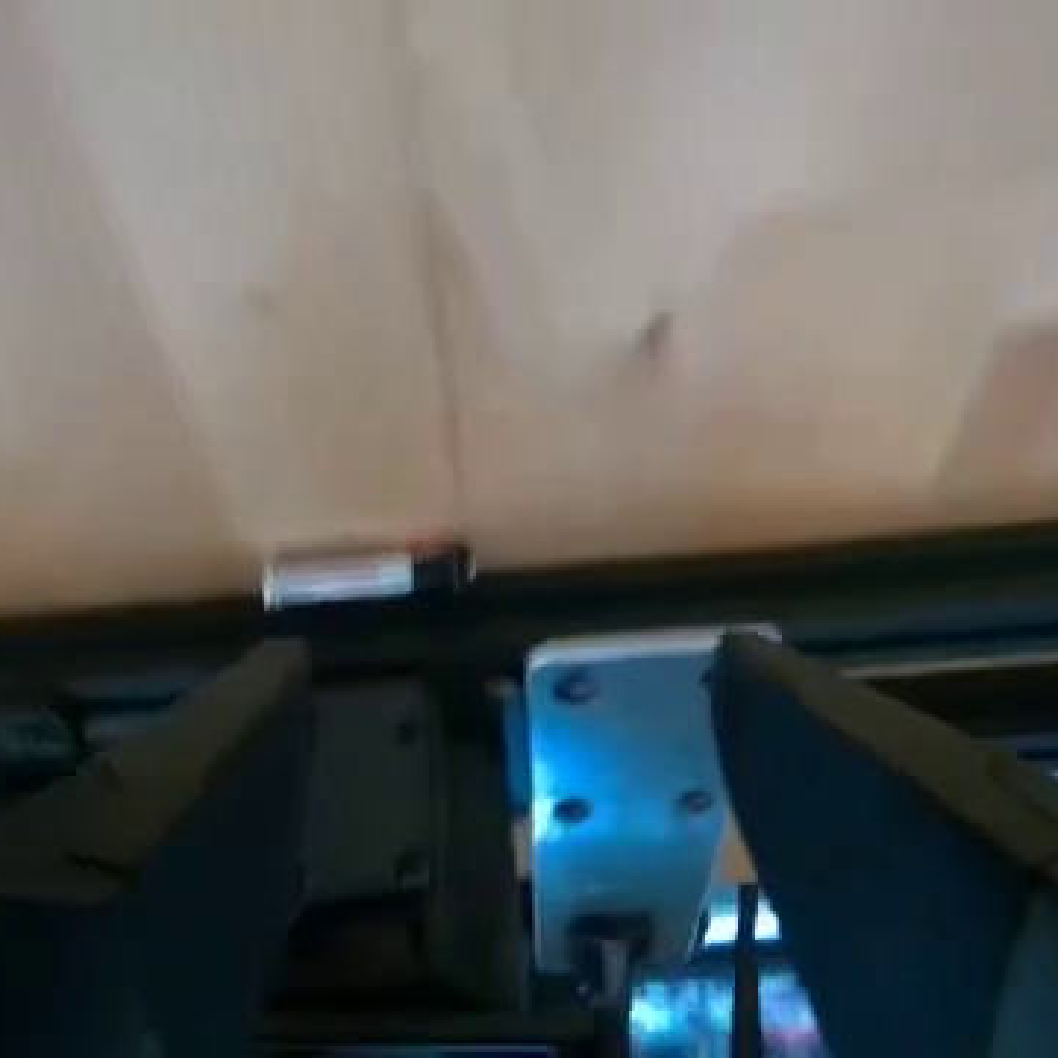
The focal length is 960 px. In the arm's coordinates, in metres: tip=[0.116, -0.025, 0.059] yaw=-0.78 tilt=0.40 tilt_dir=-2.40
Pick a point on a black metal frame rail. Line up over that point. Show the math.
Black metal frame rail: pixel (1018, 574)
Spot straight below the gripper: (498, 343)
Error right in the image ≈ 0.109 m
Error up in the image ≈ -0.052 m
Image right, in the arm's axes = (cos(yaw), sin(yaw)) = (cos(-0.78), sin(-0.78)) = (0.711, -0.703)
Image up, in the arm's axes = (-sin(yaw), cos(yaw)) = (0.703, 0.711)
Move = error right × image right + error up × image up = 0.109 × (0.711, -0.703) + (-0.052) × (0.703, 0.711) = (0.041, -0.114) m
Target = tip + move = (0.116, -0.025) + (0.041, -0.114) = (0.157, -0.139) m
Distance to move = √(0.041² + (-0.114)²) = 0.121 m
Lined up before moving (within 0.02 m)? 0.121 ≥ 0.02, so no
